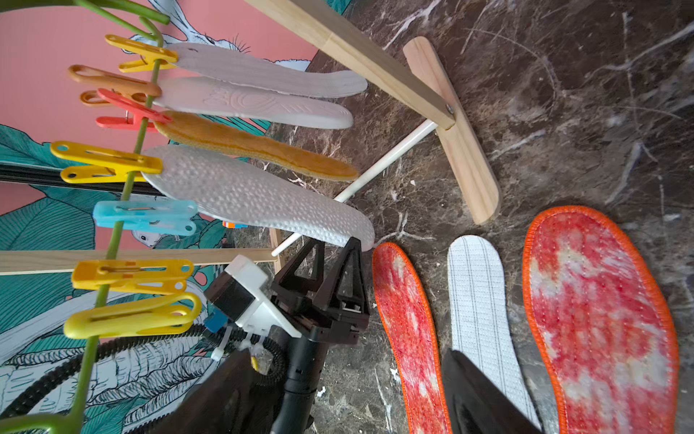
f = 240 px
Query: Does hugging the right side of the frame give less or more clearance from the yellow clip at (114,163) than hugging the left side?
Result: More
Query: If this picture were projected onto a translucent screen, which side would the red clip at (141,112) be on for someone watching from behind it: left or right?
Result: Right
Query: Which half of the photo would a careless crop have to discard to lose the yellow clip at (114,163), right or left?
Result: Left
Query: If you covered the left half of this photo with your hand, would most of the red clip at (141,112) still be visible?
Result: No
